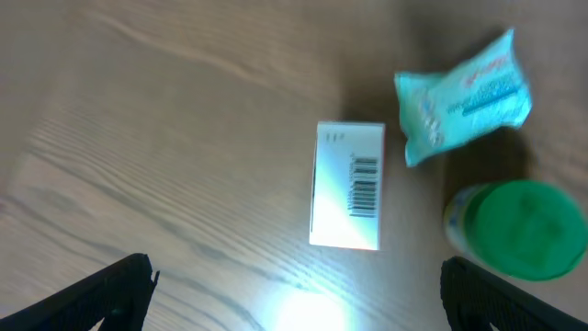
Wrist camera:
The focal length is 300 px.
With respect to the gripper tips, the lateral displacement of the green-lidded jar is 0.146 metres right.
To point right at the mint-green wipes packet, I need to shift 0.145 metres right and 0.011 metres up.
For the fingertips to be even with the mint-green wipes packet, the arm must advance 0.180 metres.
